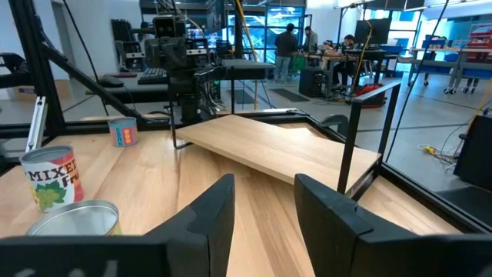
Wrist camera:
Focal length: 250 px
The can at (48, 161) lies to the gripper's left.
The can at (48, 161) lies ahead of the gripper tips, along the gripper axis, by twenty-two centimetres.
